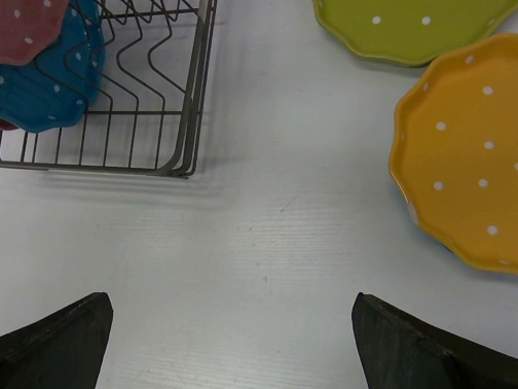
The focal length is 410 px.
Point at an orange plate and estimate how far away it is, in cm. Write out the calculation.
Pixel: (475, 158)
Edge pixels: (475, 44), (475, 267)
Apparent size = 267 - 44 = 223 px
Real size ≈ 17.7 cm
Depth = focal length × real size / apparent size = 410 × 17.7 / 223 = 32.5 cm
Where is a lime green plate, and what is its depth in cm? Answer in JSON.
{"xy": [404, 31], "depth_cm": 36.6}
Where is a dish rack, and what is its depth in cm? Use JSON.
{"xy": [142, 126], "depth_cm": 43.1}
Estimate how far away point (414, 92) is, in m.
0.321
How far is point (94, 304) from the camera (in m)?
0.133
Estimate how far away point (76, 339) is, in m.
0.118
